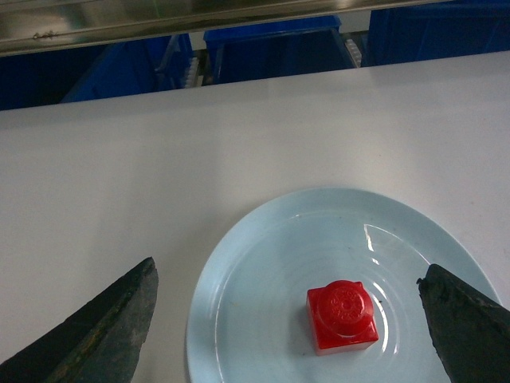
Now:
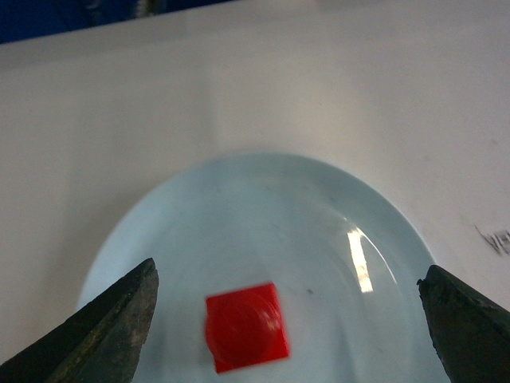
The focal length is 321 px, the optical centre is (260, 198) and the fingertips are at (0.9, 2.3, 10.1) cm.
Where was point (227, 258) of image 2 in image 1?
[309, 271]
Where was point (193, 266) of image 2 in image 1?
[280, 275]
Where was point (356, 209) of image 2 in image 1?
[415, 238]
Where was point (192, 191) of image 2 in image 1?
[279, 215]
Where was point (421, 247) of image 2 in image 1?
[477, 270]
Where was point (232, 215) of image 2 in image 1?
[311, 236]
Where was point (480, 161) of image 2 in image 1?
out of view
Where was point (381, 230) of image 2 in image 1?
[438, 255]
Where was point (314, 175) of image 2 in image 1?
[379, 208]
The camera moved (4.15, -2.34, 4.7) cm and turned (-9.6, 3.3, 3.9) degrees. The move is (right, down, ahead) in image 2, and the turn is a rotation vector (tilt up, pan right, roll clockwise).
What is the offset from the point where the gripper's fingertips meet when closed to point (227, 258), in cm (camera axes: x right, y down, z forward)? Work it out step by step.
Same point in image 1: (309, 271)
Lens distortion: small
Without the rotation = (309, 271) rotated by (9.6, -3.3, -3.9) degrees = (292, 213)
Shift in x = 292 - 227 = 65 px
Pixels from centre = 292 - 260 = 32 px
Depth = (focal length * move right - pixels from centre * move ahead) / shift = (321 * 4.15 - 32 * 4.7) / 65 = (1332.15 - 150.4) / 65 = 1181.75 / 65 = 18.2 cm
Right of the camera = (x - centre x) * depth / focal length = (227 - 260) * 18.2 / 321 = -1.9 cm
Down from the camera = (y - centre y) * depth / focal length = (258 - 198) * 18.2 / 321 = 3.4 cm
From the fingertips = (right, down, depth) - fingertips = (-1.9, 3.4, 18.2) - (0.9, 2.3, 10.1) = (-2.8, 1.1, 8.1) cm
If I closed now, would that point be between the fingertips? no
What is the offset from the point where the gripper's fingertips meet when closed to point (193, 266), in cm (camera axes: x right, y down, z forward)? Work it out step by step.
Same point in image 1: (280, 275)
Lens distortion: small
Without the rotation = (280, 275) rotated by (9.6, -3.3, -3.9) degrees = (264, 219)
Shift in x = 264 - 193 = 71 px
Pixels from centre = 264 - 260 = 4 px
Depth = (focal length * move right - pixels from centre * move ahead) / shift = (321 * 4.15 - 4 * 4.7) / 71 = (1332.15 - 18.8) / 71 = 1313.35 / 71 = 18.5 cm
Right of the camera = (x - centre x) * depth / focal length = (193 - 260) * 18.5 / 321 = -3.9 cm
Down from the camera = (y - centre y) * depth / focal length = (266 - 198) * 18.5 / 321 = 3.9 cm
From the fingertips = (right, down, depth) - fingertips = (-3.9, 3.9, 18.5) - (0.9, 2.3, 10.1) = (-4.8, 1.6, 8.4) cm
If I closed now, would that point be between the fingertips? no
